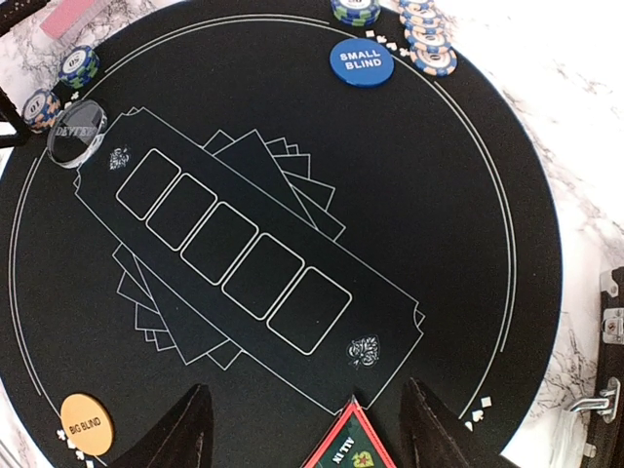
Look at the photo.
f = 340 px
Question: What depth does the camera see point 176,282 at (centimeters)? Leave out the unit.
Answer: 20.4

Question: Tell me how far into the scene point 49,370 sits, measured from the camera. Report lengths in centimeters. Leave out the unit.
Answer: 19.2

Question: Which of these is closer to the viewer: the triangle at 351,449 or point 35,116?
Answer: triangle at 351,449

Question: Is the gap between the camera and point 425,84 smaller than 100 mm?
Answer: no

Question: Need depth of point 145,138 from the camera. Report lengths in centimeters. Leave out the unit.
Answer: 22.7

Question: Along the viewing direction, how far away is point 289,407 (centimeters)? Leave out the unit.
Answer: 18.7

